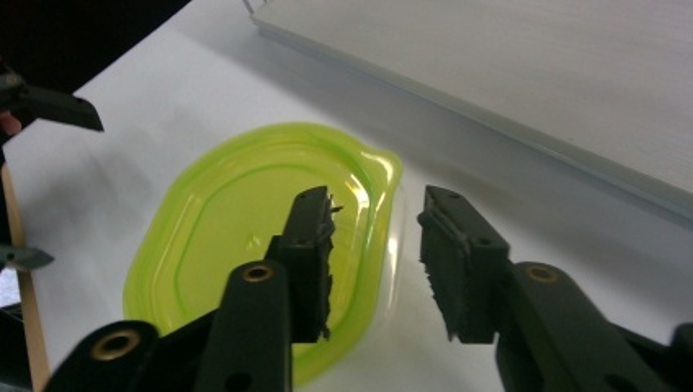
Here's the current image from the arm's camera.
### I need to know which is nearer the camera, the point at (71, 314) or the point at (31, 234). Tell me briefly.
It's the point at (71, 314).

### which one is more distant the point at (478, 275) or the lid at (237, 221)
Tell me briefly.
Looks like the lid at (237, 221).

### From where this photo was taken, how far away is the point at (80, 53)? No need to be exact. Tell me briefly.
0.96 m or so.

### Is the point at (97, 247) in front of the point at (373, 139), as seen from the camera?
no

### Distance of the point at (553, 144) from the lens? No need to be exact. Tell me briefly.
It's about 0.16 m away.

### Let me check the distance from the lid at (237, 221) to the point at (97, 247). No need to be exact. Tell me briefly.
Around 0.12 m.

